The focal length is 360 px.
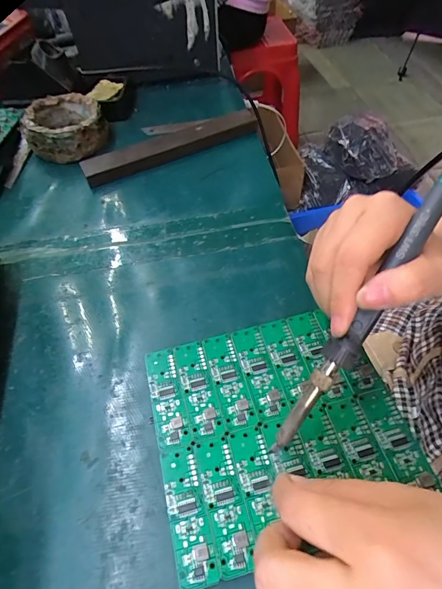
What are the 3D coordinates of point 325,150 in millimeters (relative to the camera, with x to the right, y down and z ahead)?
(313, -432, 1077)

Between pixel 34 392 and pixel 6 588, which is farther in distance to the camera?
pixel 34 392

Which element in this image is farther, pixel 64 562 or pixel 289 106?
pixel 289 106

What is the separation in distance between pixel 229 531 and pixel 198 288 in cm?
17.4

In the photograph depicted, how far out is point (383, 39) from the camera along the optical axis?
2.183 meters

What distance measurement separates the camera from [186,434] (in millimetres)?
224

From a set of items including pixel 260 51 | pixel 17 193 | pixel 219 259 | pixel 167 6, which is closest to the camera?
pixel 219 259

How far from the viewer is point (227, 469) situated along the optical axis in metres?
0.212

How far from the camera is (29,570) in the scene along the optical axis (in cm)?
19.7

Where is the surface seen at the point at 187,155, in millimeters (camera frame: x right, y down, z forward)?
(-38, -159, 410)

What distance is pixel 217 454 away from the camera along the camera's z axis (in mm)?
217

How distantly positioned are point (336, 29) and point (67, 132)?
8.017 ft

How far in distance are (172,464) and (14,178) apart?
1.134ft

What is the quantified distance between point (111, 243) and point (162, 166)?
121 mm

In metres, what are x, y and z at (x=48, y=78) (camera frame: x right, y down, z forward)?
(-0.201, -0.252, 0.418)

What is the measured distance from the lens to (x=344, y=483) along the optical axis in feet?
0.583

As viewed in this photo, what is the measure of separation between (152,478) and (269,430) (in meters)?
0.079

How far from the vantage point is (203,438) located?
0.730 ft

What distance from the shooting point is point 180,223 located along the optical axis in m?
0.350

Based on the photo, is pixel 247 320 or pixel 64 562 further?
pixel 247 320

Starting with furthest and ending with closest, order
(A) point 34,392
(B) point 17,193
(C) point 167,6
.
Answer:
1. (C) point 167,6
2. (B) point 17,193
3. (A) point 34,392

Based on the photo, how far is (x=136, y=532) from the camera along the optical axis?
205 millimetres

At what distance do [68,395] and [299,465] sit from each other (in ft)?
0.536
